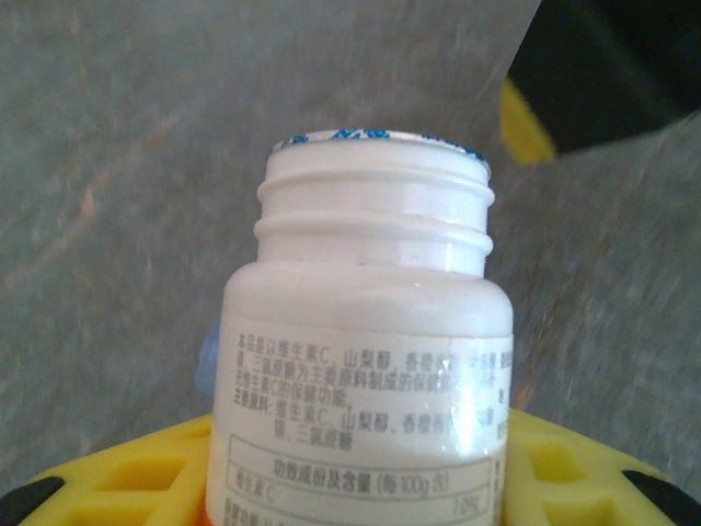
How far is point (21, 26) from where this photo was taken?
1.150 feet

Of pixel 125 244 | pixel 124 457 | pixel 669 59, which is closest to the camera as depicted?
pixel 124 457

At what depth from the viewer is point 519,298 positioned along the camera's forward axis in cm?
22.2

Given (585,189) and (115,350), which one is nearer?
(115,350)

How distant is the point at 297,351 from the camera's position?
2.11 inches

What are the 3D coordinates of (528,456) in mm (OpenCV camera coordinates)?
(30, 31, 69)

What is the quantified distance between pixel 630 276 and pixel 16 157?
1.227ft

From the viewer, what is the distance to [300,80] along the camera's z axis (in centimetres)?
31.6

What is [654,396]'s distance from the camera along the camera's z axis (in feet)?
0.642

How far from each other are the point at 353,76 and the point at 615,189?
19.3cm

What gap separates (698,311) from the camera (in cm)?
21.9

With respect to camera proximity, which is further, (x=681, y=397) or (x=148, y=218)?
(x=148, y=218)

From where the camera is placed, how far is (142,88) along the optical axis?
310 mm

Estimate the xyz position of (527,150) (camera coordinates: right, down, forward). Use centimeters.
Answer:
(7.3, -4.5, 17.1)

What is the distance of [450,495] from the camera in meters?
0.054

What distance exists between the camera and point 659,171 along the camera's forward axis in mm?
270

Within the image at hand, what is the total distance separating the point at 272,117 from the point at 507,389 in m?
0.269

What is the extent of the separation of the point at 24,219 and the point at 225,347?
0.253m

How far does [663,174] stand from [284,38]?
0.947 ft

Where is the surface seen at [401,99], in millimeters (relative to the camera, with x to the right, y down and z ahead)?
(40, -117, 305)

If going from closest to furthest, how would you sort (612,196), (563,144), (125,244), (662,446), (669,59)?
(669,59) → (563,144) → (662,446) → (125,244) → (612,196)
